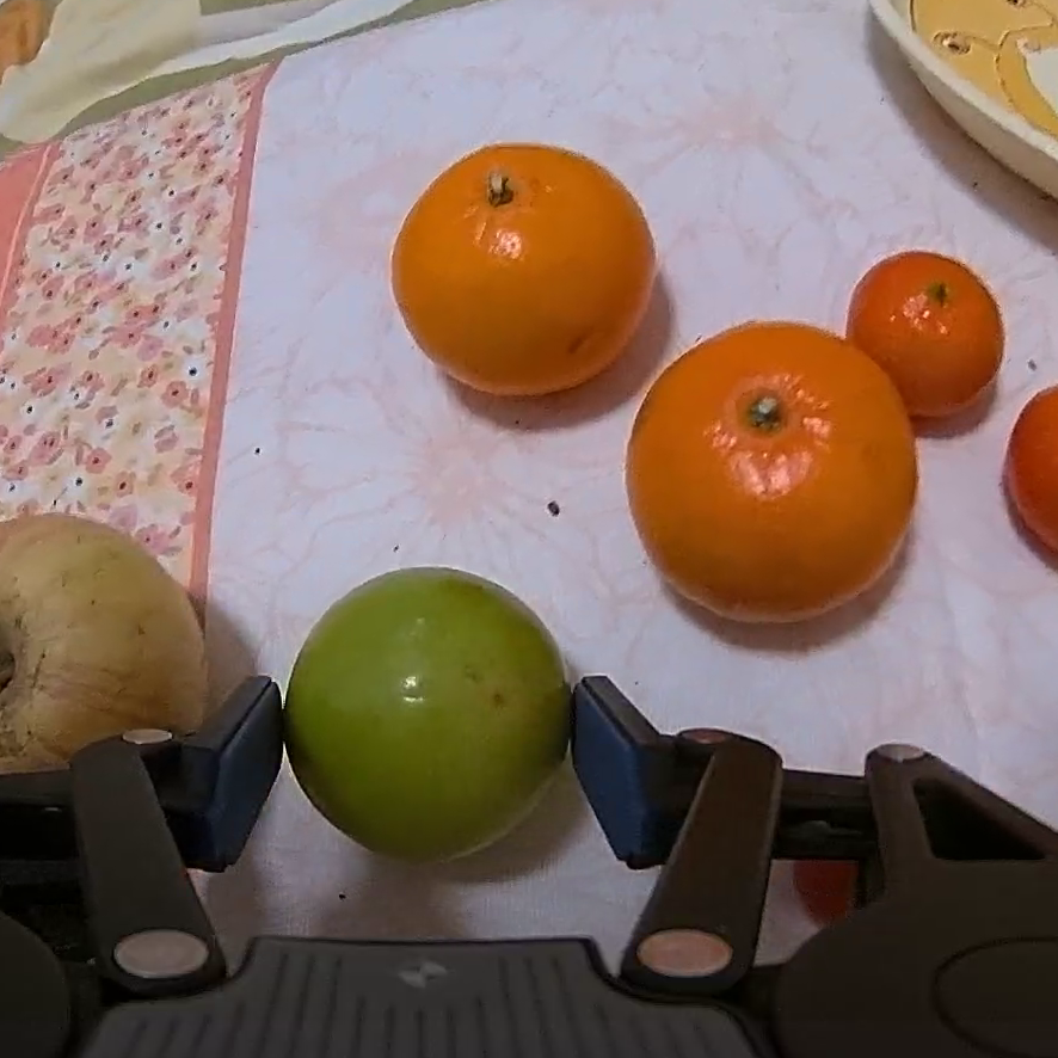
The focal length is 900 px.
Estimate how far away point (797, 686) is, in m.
0.166
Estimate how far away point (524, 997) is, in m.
0.053
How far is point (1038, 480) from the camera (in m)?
0.147
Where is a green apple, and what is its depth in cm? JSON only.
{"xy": [429, 701], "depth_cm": 12.3}
